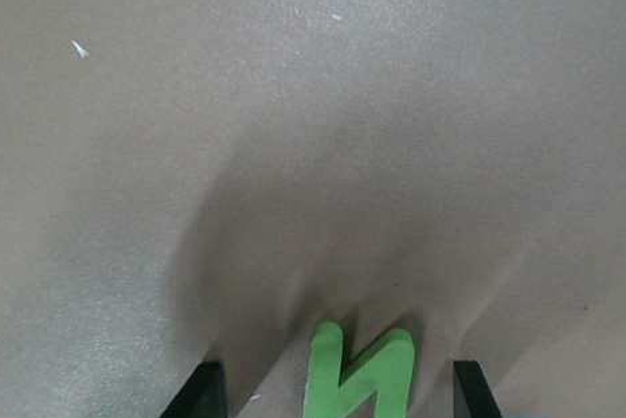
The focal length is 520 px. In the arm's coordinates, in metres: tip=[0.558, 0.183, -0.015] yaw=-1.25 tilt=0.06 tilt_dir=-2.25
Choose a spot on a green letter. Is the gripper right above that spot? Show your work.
Green letter: pixel (383, 370)
Spot straight below the gripper: (338, 380)
Gap right in the image ≈ 0.013 m
Gap up in the image ≈ 0.011 m
Image right, in the arm's axes = (cos(yaw), sin(yaw)) = (cos(-1.25), sin(-1.25)) = (0.315, -0.949)
Image up, in the arm's axes = (-sin(yaw), cos(yaw)) = (0.949, 0.315)
Move = gap right × image right + gap up × image up = 0.013 × (0.315, -0.949) + 0.011 × (0.949, 0.315) = (0.015, -0.009) m
Target = tip + move = (0.558, 0.183) + (0.015, -0.009) = (0.573, 0.174) m
Length of the move = √(0.015² + (-0.009)²) = 0.017 m
Lined up (within 0.02 m)? 0.017 < 0.02, so yes
